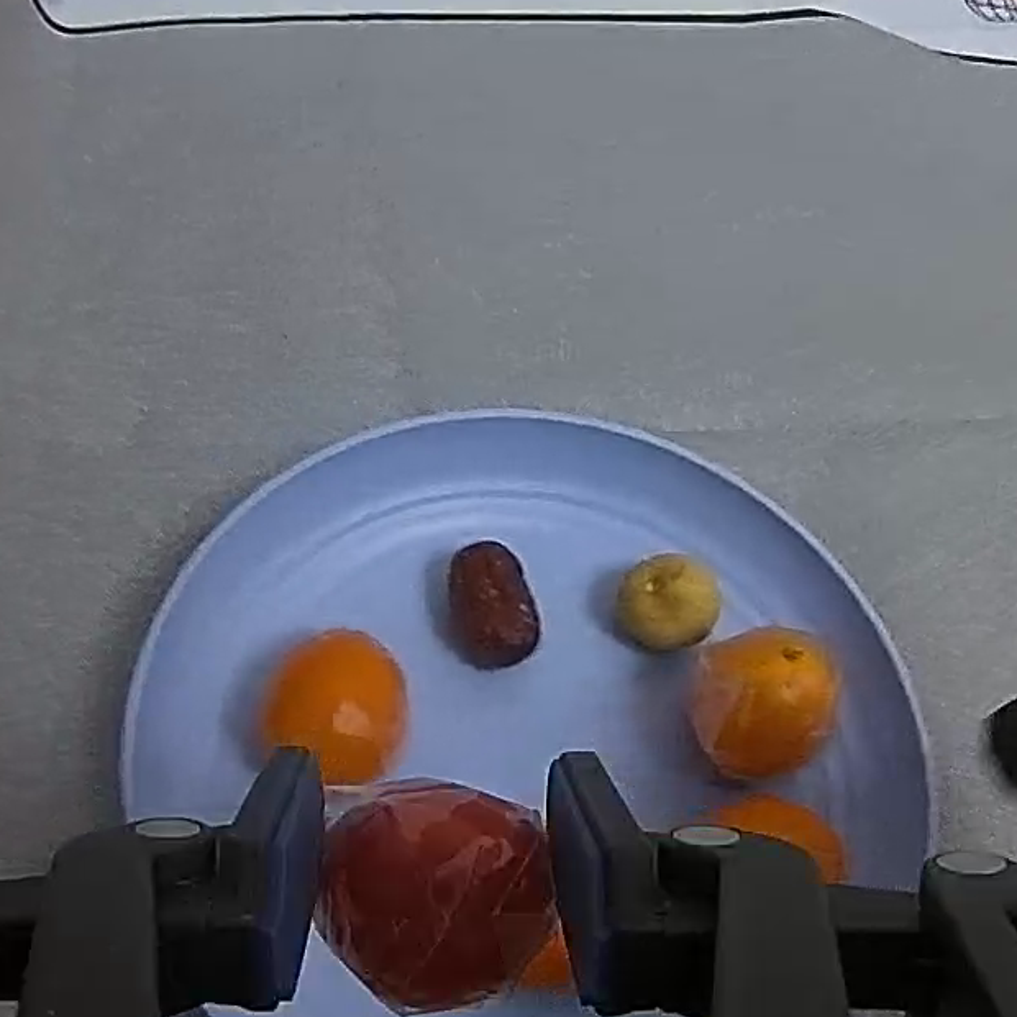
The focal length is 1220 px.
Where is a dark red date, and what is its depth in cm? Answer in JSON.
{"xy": [491, 604], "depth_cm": 30.9}
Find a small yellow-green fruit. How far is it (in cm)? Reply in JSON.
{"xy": [665, 604], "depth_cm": 31.2}
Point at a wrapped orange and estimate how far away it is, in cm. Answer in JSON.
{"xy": [763, 702], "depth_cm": 28.3}
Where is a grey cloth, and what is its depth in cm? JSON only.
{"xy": [804, 240], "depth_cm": 42.7}
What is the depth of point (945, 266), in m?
0.43
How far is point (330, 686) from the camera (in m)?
0.28
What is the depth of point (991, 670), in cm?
33.7
